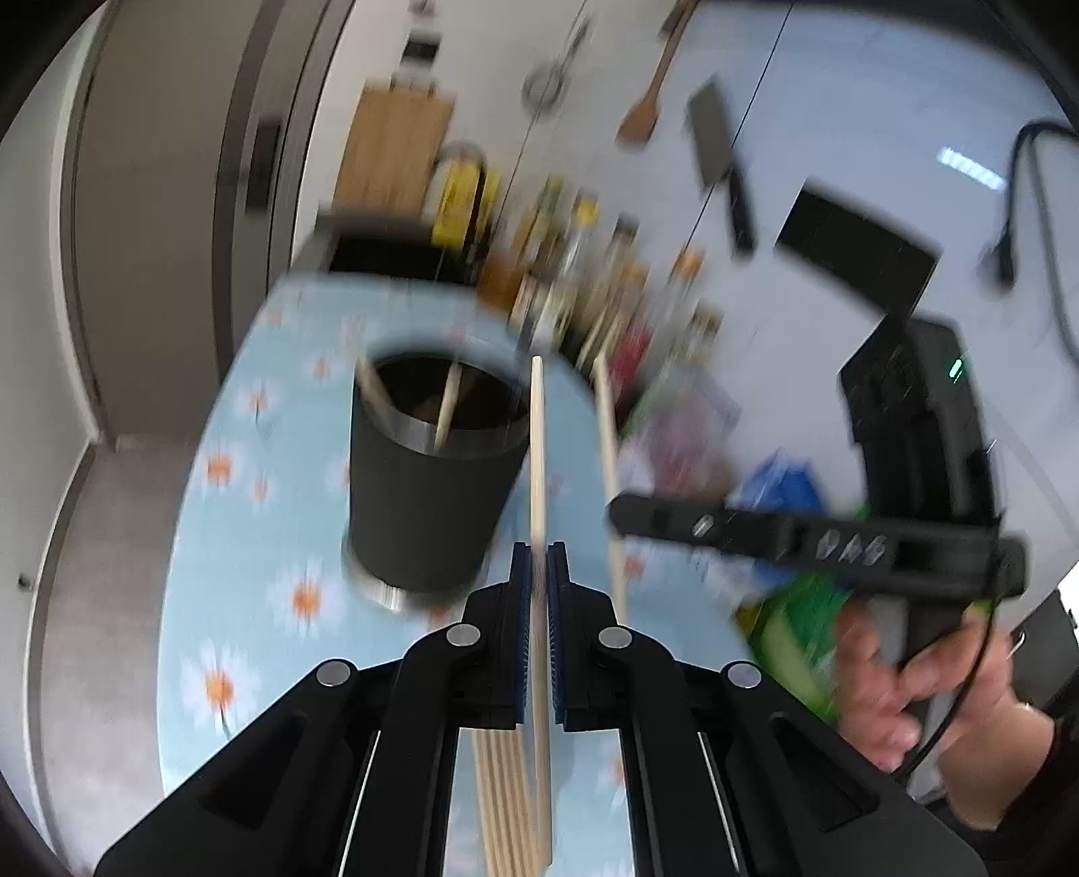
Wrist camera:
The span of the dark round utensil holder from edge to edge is 9.4 cm.
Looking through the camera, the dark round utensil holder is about 21.1 cm away.
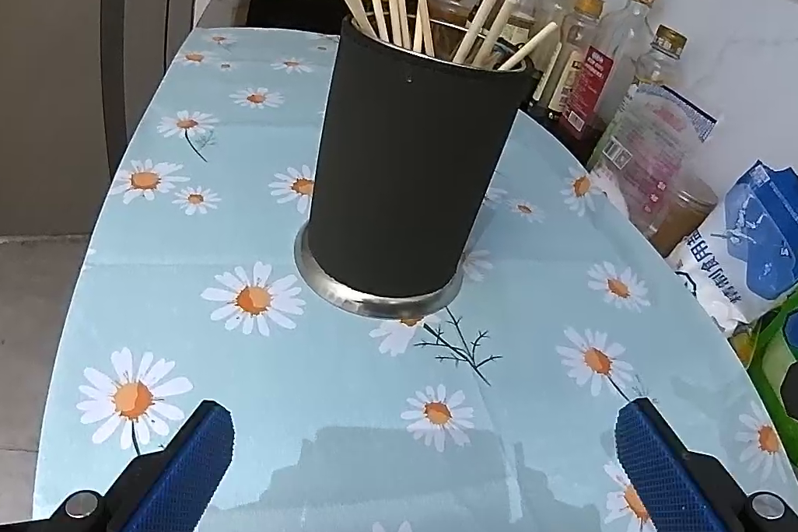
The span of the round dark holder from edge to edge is 9.7 cm.
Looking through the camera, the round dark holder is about 22.6 cm away.
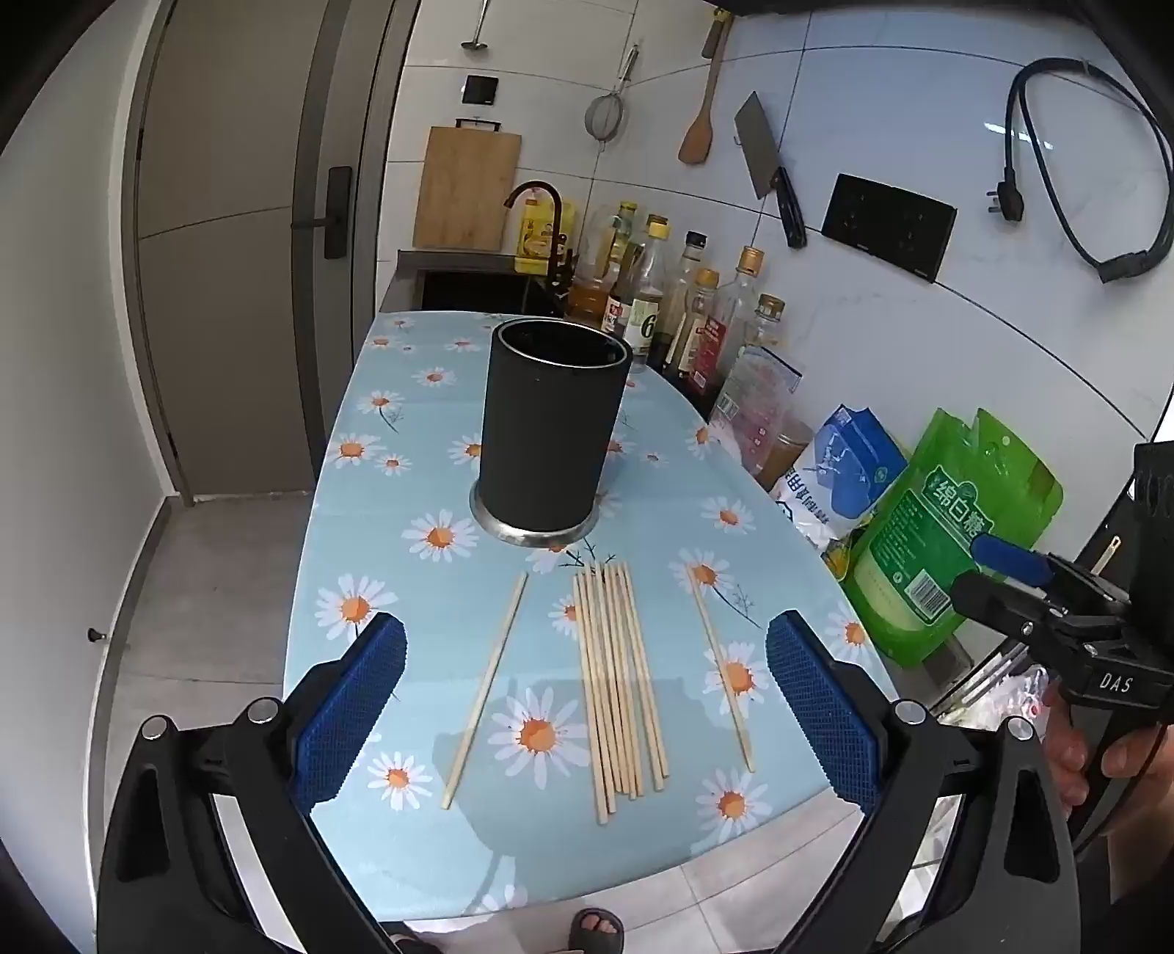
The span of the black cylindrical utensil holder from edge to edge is 9.9 cm.
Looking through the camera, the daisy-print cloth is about 35.0 cm away.
